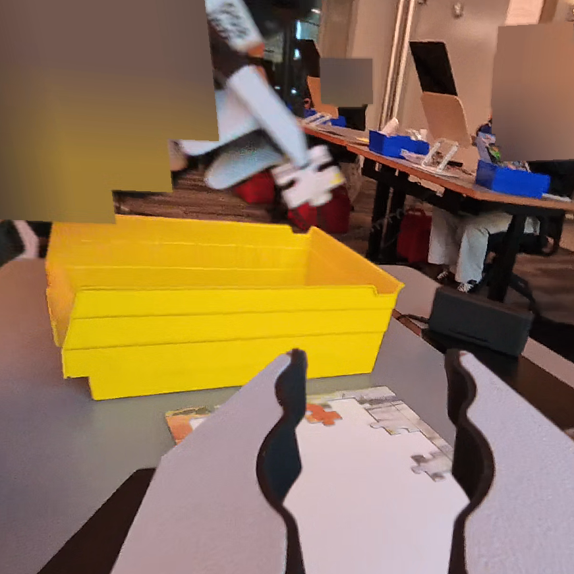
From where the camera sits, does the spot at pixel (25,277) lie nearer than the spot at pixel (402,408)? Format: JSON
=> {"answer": false}
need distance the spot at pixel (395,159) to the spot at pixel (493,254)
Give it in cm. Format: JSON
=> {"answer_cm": 90.4}
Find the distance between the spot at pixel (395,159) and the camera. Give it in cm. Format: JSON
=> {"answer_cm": 291.7}
